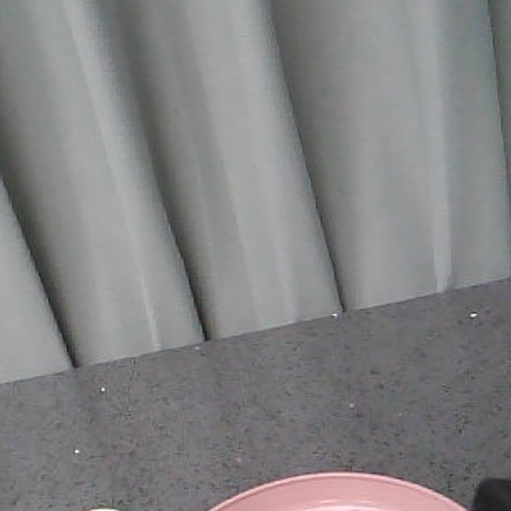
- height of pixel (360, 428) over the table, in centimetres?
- about 0.0 cm
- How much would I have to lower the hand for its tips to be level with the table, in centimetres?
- about 26.7 cm
